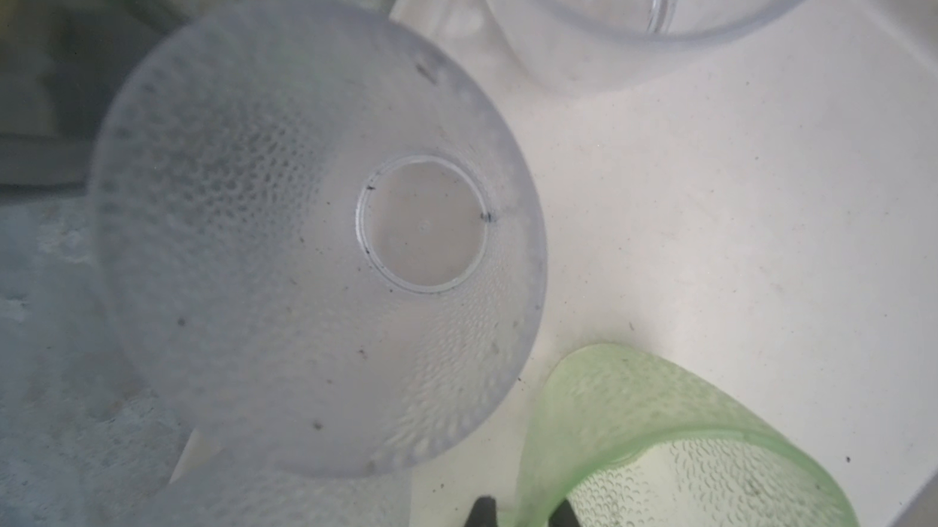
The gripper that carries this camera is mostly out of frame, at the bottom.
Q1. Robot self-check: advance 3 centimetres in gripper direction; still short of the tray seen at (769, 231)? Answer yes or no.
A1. Yes.

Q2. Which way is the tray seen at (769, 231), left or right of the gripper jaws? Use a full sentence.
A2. The lateral correction needed for the tray seen at (769, 231) is to the right.

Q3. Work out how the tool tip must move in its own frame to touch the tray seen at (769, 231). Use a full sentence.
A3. Move the gripper 9.0 centimetres right, 3.9 centimetres up and 7.7 centimetres forward.

